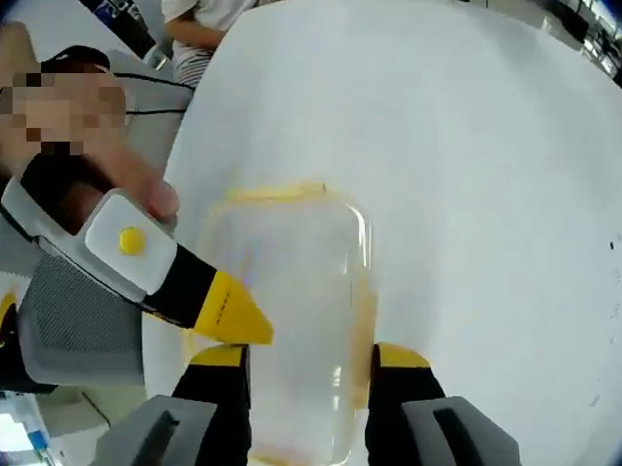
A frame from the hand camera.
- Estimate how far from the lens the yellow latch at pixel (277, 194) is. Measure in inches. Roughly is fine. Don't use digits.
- Nine inches.
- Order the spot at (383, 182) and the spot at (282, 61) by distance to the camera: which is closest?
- The spot at (383, 182).
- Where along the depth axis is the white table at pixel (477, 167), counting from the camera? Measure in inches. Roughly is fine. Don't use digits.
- Seven inches.
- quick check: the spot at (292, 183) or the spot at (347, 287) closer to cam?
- The spot at (347, 287).
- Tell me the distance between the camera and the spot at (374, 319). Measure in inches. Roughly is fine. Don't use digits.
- Seven inches.
